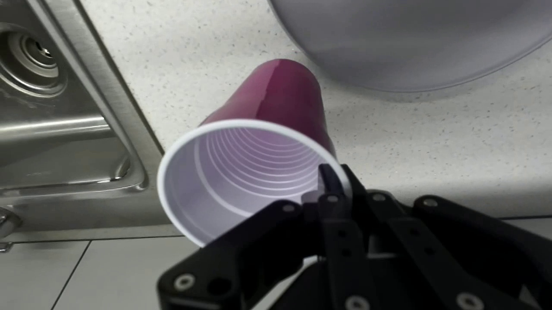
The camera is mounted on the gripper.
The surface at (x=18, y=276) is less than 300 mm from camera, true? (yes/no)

no

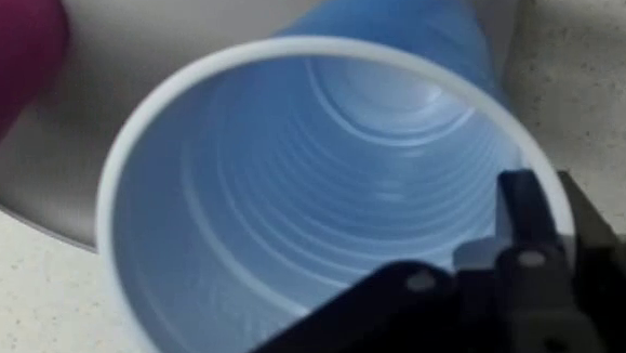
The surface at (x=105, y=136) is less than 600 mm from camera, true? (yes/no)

yes

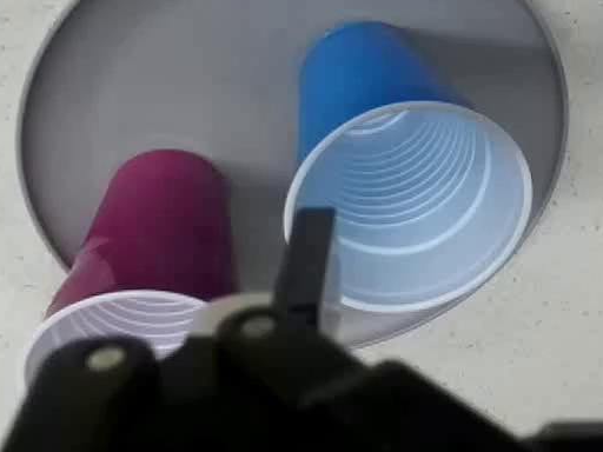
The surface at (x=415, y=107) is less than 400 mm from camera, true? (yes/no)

yes

